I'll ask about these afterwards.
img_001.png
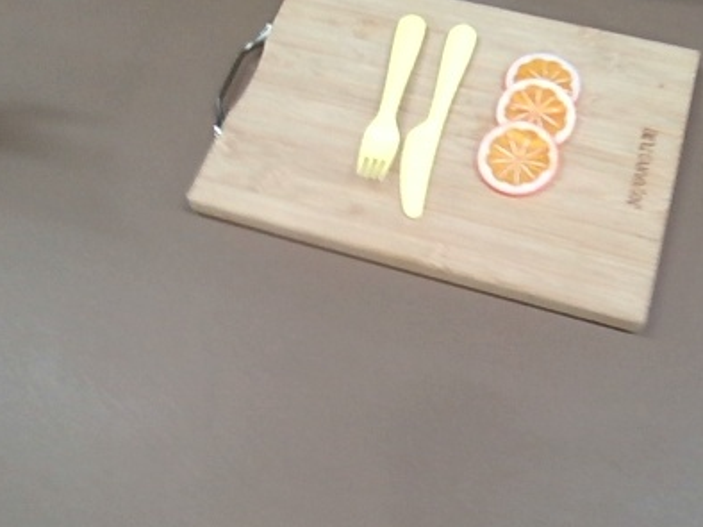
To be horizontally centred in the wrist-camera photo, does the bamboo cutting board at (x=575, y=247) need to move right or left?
left
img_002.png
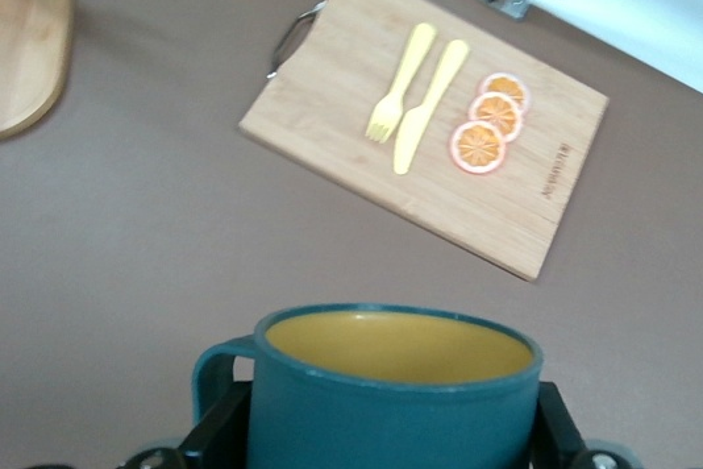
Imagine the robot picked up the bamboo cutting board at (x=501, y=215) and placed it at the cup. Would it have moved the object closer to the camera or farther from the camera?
closer
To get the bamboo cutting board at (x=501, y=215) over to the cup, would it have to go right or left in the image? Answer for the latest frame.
left
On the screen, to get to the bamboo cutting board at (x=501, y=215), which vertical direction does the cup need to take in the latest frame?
up
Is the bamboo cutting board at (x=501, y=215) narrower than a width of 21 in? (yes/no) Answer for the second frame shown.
yes
